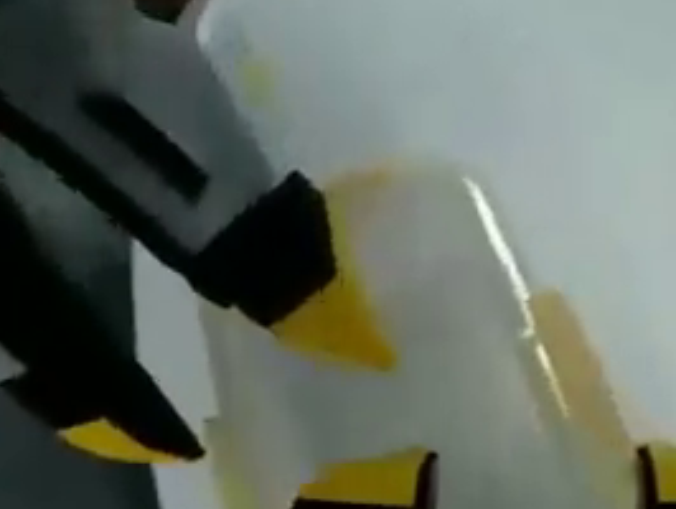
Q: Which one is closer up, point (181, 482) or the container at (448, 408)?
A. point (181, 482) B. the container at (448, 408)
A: B
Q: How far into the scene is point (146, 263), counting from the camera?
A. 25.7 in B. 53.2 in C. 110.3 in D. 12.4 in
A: D
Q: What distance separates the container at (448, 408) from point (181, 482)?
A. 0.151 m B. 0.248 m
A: A
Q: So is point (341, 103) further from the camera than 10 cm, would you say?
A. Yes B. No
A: A
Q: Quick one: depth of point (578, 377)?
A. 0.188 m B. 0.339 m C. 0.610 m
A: A
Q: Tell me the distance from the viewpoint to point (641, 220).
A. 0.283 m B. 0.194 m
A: B
